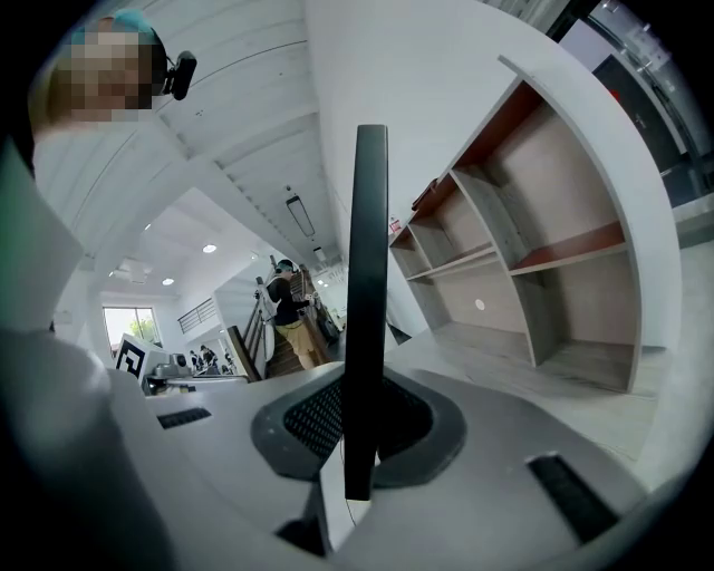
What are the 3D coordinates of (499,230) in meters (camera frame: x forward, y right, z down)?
(0.322, 0.326, -0.121)

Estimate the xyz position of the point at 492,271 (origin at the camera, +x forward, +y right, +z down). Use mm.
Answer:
(497, 457, -35)

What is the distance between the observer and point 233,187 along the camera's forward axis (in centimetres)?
159.0

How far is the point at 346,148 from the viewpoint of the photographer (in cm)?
110.9

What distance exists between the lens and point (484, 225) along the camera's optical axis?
32.5cm

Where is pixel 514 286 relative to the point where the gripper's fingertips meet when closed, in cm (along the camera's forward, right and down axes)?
(19.9, 35.9, -4.3)

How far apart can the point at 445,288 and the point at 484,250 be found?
496mm

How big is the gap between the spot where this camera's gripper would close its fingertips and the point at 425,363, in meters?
0.69

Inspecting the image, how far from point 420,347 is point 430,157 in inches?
33.68

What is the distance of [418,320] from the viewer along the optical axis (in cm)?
145.8

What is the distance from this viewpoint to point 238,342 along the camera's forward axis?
8.528 feet

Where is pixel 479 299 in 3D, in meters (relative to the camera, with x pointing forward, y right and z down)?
(0.619, 0.495, 0.075)

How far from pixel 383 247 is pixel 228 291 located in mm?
4308

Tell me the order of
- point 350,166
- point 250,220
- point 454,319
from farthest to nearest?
point 250,220 → point 350,166 → point 454,319

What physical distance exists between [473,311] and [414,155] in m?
0.72

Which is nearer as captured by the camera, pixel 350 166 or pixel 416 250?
pixel 416 250

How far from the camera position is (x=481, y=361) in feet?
1.53

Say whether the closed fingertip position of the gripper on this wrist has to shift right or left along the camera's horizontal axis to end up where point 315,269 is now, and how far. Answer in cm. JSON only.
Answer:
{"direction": "left", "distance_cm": 144.8}

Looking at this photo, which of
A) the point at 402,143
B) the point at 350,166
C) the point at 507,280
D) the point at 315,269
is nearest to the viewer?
the point at 507,280

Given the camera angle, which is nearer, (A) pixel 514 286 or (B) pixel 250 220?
(A) pixel 514 286

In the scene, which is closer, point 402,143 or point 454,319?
point 402,143

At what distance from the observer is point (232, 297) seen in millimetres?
3259

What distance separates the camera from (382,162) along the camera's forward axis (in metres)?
0.08

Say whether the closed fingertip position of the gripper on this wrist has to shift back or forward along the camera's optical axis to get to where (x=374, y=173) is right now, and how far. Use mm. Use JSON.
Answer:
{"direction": "back", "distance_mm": 26}

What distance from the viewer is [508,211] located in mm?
331

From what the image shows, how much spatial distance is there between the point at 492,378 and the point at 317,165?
2.68 meters

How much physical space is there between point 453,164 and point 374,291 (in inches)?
16.49
